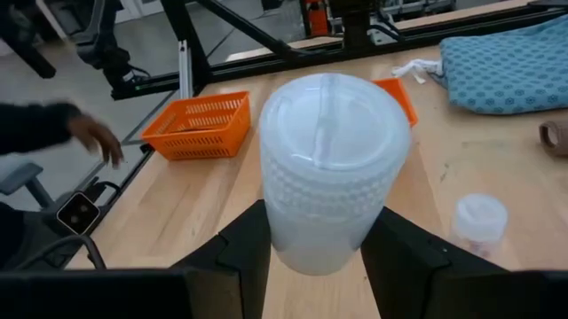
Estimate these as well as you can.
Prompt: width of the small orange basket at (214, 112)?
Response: 16.1 centimetres

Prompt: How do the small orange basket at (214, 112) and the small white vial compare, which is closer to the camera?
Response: the small white vial

